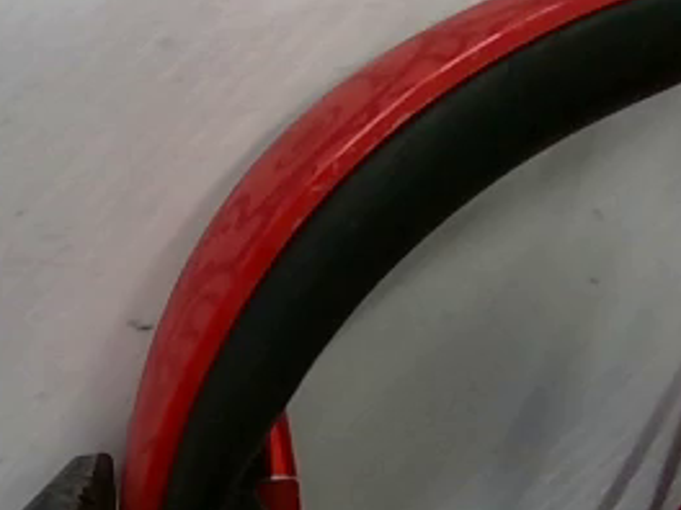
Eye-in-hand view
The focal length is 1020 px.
> At what distance from the camera does the point at (161, 215) appear?
The depth is 142 millimetres.
> Locate the red-black headband with one point. Answer 'can't see it' if you can't see it.
(465, 52)
